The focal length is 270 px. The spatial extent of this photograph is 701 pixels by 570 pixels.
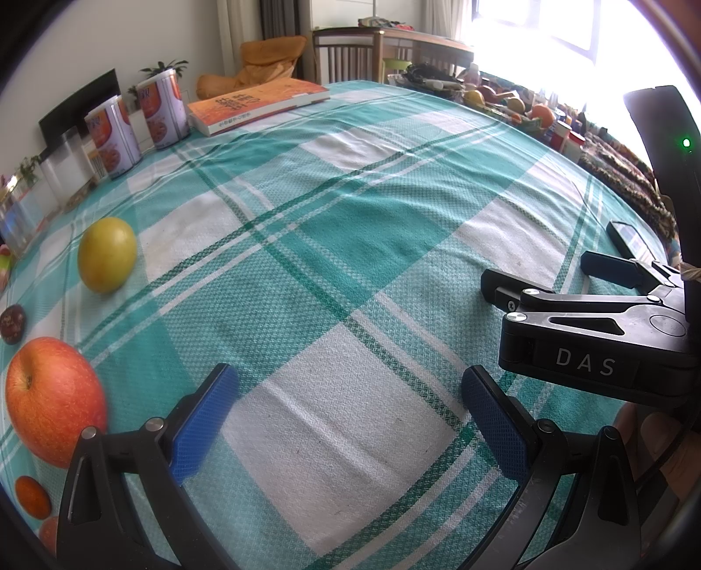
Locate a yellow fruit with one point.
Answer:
(106,253)

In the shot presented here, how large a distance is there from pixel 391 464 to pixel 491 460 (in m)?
0.044

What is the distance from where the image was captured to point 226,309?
0.132 m

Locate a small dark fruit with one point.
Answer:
(11, 323)

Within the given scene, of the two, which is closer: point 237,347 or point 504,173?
point 237,347

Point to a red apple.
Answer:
[53, 401]

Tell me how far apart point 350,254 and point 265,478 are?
123 mm

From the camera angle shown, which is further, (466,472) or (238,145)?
(238,145)

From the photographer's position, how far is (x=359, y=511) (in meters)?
0.077

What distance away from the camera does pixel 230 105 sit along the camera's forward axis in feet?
1.011

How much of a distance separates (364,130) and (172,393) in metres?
0.298

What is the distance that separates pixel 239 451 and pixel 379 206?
6.54 inches

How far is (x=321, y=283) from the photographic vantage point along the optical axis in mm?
142

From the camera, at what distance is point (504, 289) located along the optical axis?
0.119m

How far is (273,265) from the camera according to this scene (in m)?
0.150

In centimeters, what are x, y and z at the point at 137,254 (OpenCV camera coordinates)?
(-15.9, -2.7, 15.9)

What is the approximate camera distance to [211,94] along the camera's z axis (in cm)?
122.2

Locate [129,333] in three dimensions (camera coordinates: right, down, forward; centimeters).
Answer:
(-12.9, 2.6, 12.1)

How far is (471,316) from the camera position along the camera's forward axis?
0.128 meters

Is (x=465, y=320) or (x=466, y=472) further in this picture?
(x=465, y=320)

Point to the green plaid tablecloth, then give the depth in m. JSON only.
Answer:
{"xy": [351, 228], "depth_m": 0.167}
